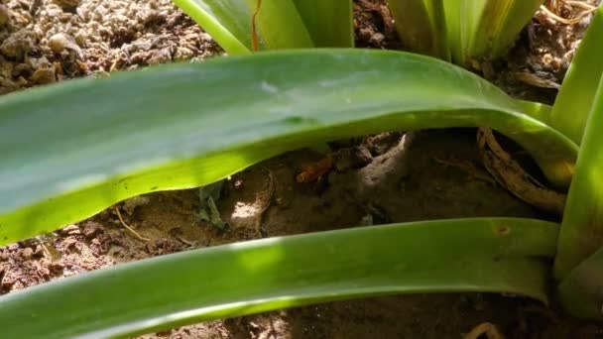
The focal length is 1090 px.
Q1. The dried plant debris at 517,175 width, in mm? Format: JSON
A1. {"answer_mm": 15}

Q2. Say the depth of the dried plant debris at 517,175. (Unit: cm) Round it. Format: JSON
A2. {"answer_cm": 63}

